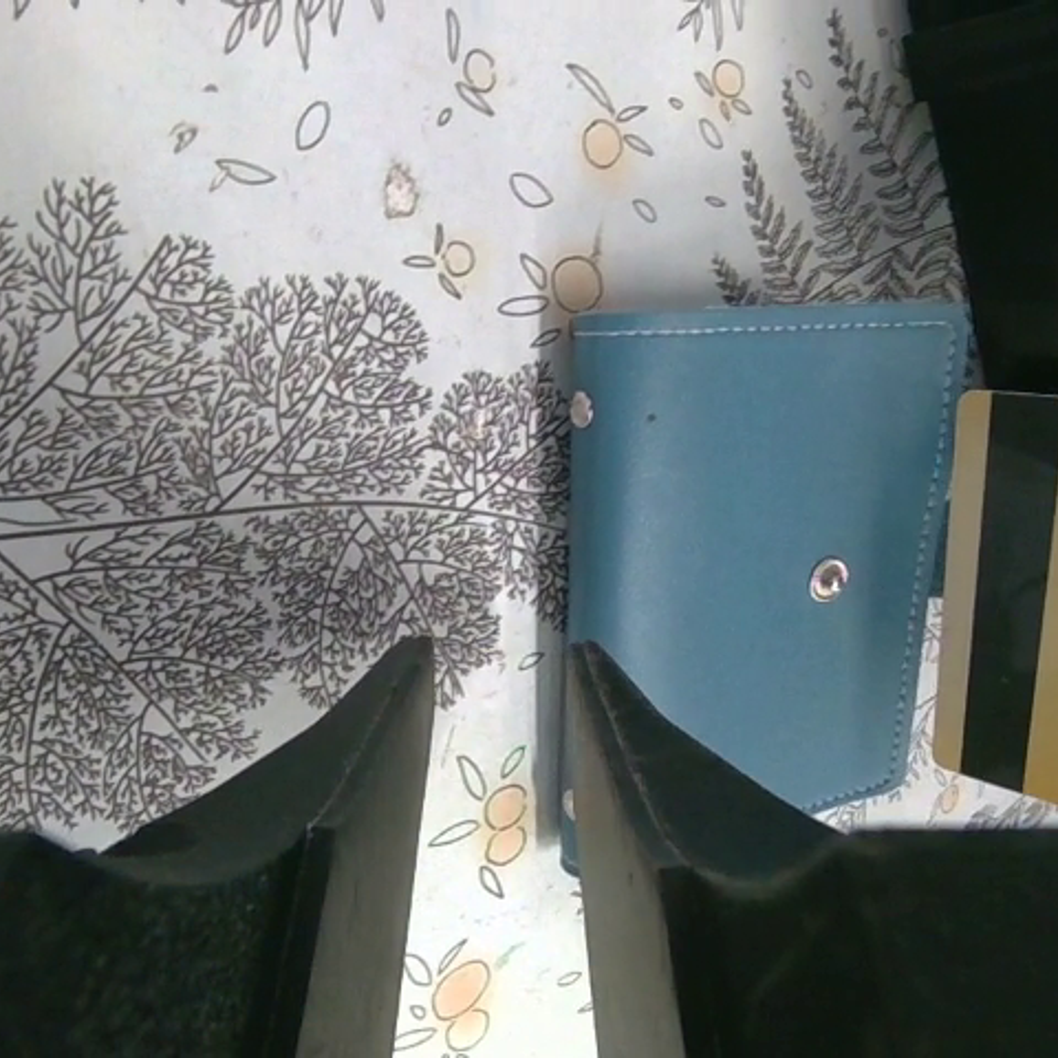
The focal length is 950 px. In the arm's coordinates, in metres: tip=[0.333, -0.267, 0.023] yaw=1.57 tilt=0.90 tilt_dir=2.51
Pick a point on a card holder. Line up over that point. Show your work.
Card holder: pixel (761, 446)
Going straight down, the gripper lands at: (446, 634)
Gap right in the picture ≈ 0.044 m
Gap up in the picture ≈ 0.032 m
Picture right, in the arm's axes = (cos(yaw), sin(yaw)) = (cos(1.57), sin(1.57)) = (0.001, 1.000)
Picture up, in the arm's axes = (-sin(yaw), cos(yaw)) = (-1.000, 0.001)
Move = gap right × picture right + gap up × picture up = 0.044 × (0.001, 1.000) + 0.032 × (-1.000, 0.001) = (-0.032, 0.044) m
Goal = tip + move = (0.333, -0.267) + (-0.032, 0.044) = (0.301, -0.223) m
Length of the move = √((-0.032)² + 0.044²) = 0.054 m
Lined up before moving (within 0.02 m)? 0.054 ≥ 0.02, so no
